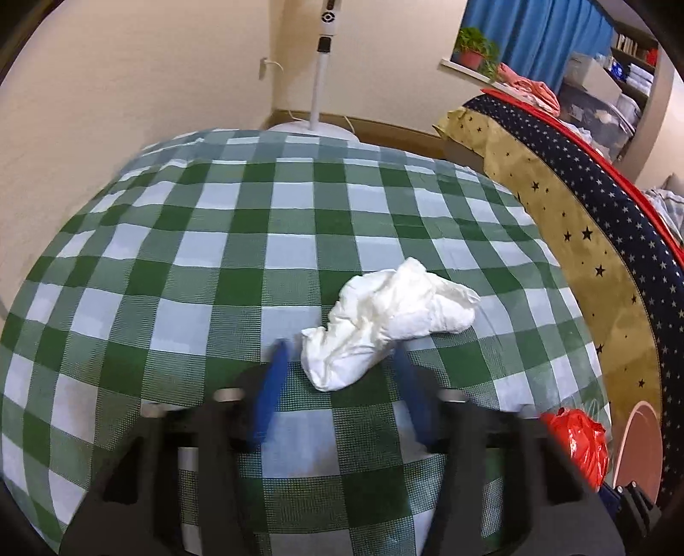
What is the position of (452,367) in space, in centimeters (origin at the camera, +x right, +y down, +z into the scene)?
(5.9, 4.7, 12.7)

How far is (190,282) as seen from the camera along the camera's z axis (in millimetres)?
135

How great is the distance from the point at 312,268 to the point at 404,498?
0.444 feet

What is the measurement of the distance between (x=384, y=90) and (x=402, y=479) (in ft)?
4.43

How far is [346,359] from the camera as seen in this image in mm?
114

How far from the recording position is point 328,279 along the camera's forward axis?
0.508 ft

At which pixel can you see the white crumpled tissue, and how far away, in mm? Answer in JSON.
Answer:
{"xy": [391, 323], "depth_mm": 117}

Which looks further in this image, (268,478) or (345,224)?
(345,224)

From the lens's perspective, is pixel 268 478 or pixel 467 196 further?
pixel 467 196

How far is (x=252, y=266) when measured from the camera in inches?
6.01

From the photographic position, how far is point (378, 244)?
0.591 ft

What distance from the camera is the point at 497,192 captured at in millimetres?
258

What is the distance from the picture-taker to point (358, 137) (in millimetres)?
1118

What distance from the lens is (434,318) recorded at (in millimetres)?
129

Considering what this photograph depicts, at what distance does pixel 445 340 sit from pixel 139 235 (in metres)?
0.21

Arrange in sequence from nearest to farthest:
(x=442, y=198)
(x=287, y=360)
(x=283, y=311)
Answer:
(x=287, y=360) < (x=283, y=311) < (x=442, y=198)

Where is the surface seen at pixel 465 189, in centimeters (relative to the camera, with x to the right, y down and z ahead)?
(12.9, -9.5, 24.3)

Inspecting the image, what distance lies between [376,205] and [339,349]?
13.1 centimetres
